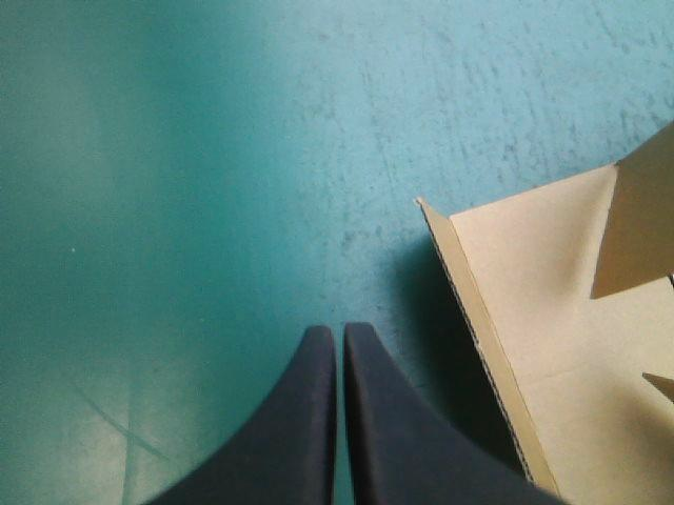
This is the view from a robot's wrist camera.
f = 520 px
Is it the case that the surface at (201, 283) is closer to the camera than the surface at (297, 376)? -> Nope.
Depth check: is the surface at (362, 336) in front of the surface at (100, 168) from the camera's point of view? -> Yep.
Give me the depth of the surface at (514, 240). I need it in inches. Round it. -> Looks like 11 inches.
Need depth of the surface at (504, 80) from the camera. I need it in inches. Round it. -> 12 inches.
The surface at (115, 115) is how far from the camera in inches? Round it. -> The depth is 12 inches.
Determine the distance from the surface at (100, 168) to the surface at (201, 283). I need it in inches. Round it. -> About 4 inches.
